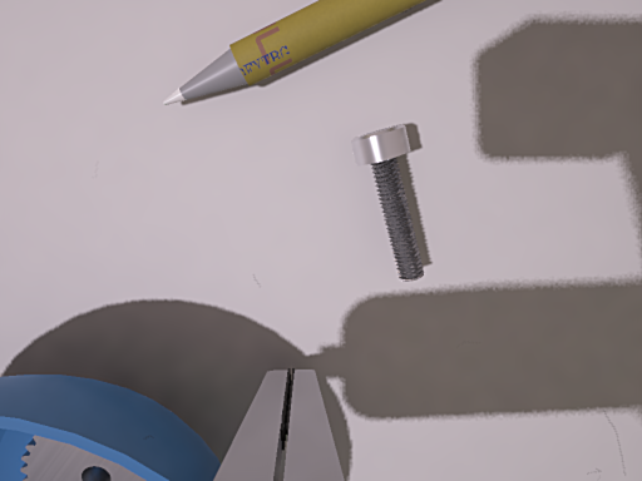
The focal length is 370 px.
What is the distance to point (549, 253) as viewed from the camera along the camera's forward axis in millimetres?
120

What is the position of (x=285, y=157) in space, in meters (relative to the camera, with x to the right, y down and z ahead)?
(-0.011, -0.025, 0.109)

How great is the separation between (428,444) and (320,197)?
0.332 ft

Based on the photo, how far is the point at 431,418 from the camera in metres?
0.135

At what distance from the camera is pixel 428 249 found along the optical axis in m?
0.118

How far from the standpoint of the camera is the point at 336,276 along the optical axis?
4.70 inches

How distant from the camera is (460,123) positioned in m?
0.108

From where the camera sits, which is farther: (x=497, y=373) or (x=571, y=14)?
(x=497, y=373)

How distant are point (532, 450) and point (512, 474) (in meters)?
0.013

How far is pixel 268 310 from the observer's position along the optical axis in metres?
0.122

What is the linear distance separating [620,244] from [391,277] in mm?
75

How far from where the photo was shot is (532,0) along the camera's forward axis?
100mm

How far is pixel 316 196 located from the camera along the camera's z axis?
0.112 m

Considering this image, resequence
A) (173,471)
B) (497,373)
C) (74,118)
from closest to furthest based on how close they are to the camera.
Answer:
(173,471)
(74,118)
(497,373)

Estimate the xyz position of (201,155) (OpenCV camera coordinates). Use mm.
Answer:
(-35, -25, 108)

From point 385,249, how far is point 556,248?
55 mm

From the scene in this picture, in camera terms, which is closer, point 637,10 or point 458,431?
point 637,10
